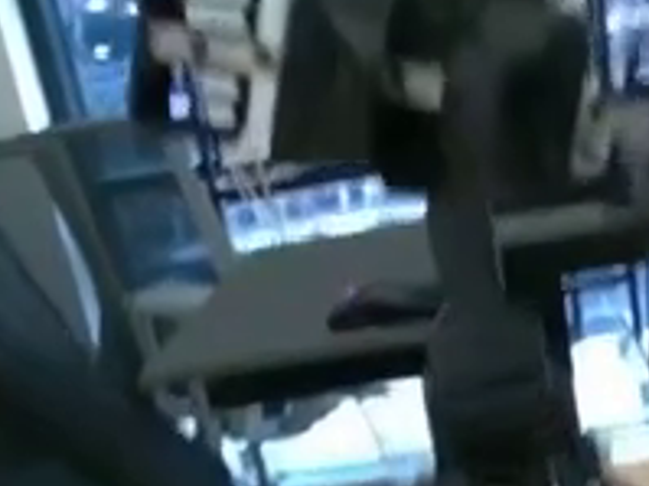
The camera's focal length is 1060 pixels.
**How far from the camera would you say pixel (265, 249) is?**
~1.582 meters.

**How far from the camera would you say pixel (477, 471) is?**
~0.620 meters.

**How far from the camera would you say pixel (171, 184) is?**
~2.228 meters.

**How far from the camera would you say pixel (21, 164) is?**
~2.182 meters.

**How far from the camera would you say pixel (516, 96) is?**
~0.316 meters.

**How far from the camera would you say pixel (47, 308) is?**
~2.311 meters.

